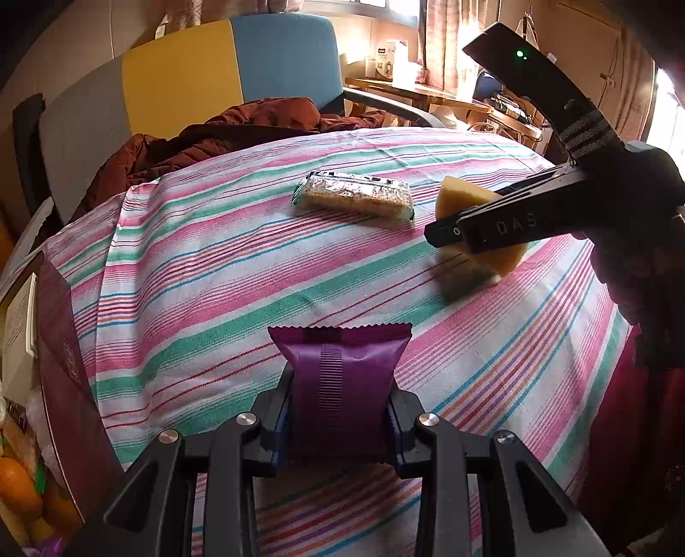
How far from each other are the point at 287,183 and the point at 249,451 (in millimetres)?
247

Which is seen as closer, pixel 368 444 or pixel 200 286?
pixel 368 444

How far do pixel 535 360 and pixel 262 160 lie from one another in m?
0.34

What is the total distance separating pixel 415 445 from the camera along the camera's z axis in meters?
0.07

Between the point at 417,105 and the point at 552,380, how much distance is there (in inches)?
37.90

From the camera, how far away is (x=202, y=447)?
0.210 ft

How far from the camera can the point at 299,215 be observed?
211mm

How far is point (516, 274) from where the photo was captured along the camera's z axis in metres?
0.18

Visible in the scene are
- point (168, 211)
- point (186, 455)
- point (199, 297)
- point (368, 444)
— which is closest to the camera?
point (186, 455)

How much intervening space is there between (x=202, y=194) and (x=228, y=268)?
0.13m

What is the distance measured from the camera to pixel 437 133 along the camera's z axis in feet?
1.34

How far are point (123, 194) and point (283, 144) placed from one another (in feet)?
0.78

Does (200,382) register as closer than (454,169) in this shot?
Yes

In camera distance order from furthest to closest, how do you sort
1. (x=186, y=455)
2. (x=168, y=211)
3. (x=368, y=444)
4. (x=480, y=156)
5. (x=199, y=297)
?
(x=480, y=156) > (x=168, y=211) > (x=199, y=297) > (x=368, y=444) > (x=186, y=455)

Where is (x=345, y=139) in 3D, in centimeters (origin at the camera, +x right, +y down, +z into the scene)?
(1.3, -23.4, 33.6)

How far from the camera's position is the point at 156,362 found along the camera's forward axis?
4.92 inches

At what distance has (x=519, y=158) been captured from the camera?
39.7 centimetres

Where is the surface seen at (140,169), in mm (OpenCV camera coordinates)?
(-374, -249, 353)

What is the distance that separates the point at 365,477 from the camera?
9.5 centimetres

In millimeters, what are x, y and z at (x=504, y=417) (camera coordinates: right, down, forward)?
(90, 63, 110)

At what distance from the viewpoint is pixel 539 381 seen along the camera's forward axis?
12.2 centimetres

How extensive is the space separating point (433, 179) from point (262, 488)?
1.062 ft

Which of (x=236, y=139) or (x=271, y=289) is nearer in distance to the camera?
(x=271, y=289)
